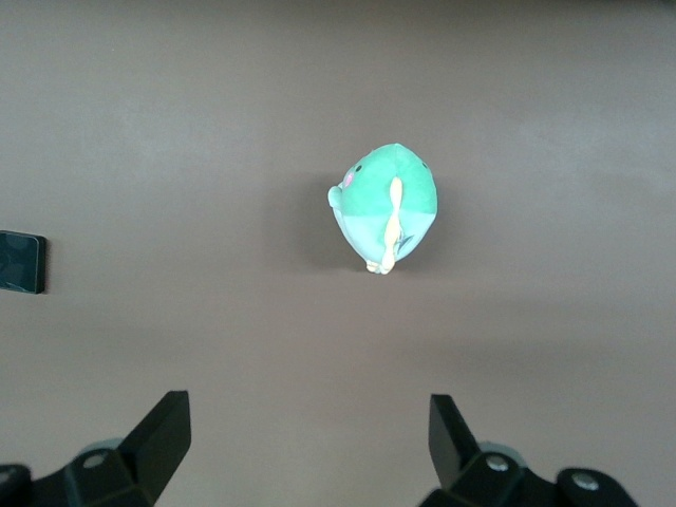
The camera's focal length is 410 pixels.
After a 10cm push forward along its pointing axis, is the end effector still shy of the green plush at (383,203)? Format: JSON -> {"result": true}
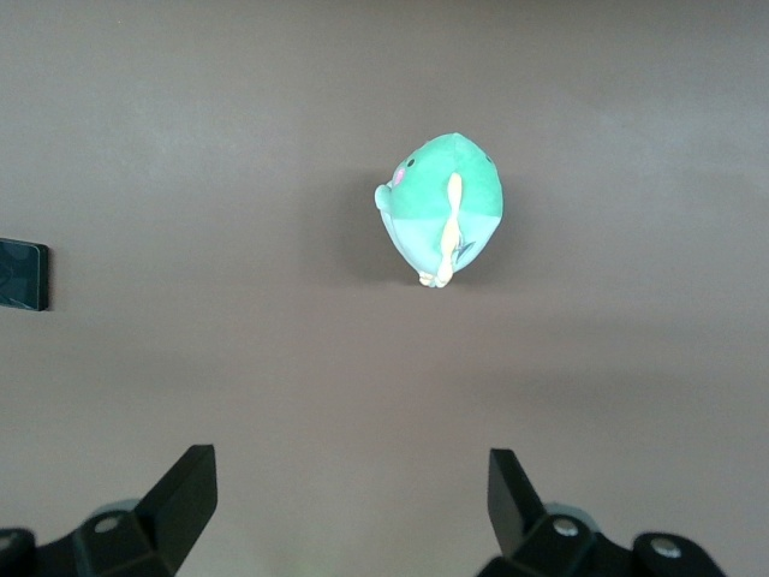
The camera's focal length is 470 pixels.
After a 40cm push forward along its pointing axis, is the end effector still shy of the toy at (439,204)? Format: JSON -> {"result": false}
